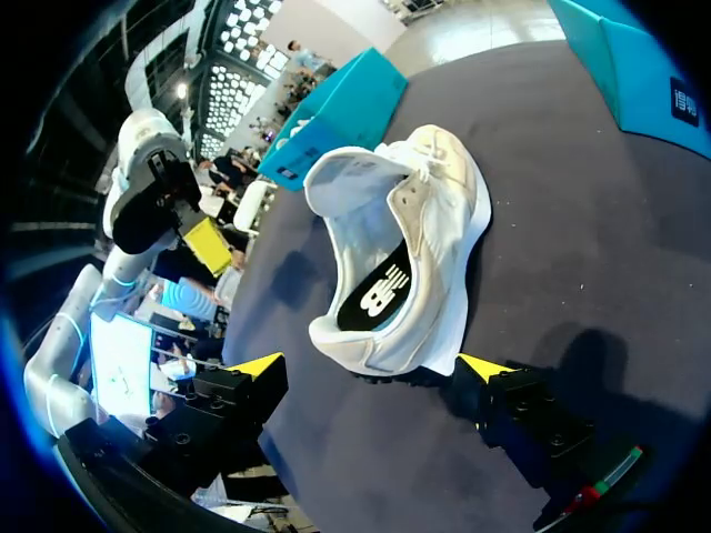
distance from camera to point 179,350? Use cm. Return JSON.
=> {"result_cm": 271.7}
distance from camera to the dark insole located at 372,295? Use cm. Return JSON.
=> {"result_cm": 17.7}
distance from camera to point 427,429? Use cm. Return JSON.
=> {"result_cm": 18.2}
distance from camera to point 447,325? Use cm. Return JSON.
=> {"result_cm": 18.1}
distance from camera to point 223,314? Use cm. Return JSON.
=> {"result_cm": 309.6}
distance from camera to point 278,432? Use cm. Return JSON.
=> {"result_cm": 33.9}
